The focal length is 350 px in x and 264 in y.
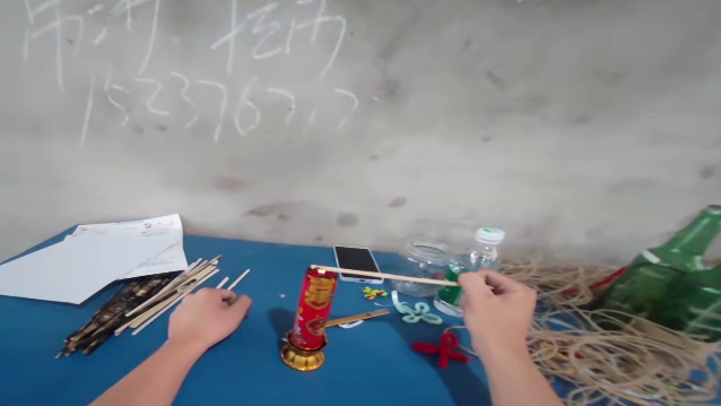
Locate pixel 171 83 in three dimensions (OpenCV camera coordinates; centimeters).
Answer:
(-35.7, -30.0, 64.4)

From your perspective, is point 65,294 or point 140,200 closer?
point 65,294

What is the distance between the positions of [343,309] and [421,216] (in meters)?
0.379

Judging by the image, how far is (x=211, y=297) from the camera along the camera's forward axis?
401 mm

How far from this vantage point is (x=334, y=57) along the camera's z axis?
67.9 centimetres

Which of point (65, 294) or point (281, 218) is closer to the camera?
point (65, 294)

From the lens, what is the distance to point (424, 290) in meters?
0.641

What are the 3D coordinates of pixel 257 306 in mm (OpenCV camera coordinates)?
(-155, 208, 499)

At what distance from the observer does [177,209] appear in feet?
2.480

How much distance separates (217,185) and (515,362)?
645mm

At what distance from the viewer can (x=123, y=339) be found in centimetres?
35.8

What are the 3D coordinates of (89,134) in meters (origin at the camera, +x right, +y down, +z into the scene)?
(-0.560, -0.197, 0.653)

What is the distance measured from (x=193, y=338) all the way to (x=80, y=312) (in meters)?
0.193

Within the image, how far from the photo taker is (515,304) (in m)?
0.400

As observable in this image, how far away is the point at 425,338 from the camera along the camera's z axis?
1.683ft

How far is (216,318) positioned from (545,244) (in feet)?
2.597

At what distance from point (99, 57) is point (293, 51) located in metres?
0.360

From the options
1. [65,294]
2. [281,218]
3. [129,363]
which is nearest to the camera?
[129,363]

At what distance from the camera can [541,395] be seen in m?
0.341

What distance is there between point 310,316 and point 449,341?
0.237 metres

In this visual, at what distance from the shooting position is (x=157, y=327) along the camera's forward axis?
39.6 centimetres

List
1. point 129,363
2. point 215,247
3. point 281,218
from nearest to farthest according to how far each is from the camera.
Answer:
point 129,363, point 215,247, point 281,218

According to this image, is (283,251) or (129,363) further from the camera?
(283,251)
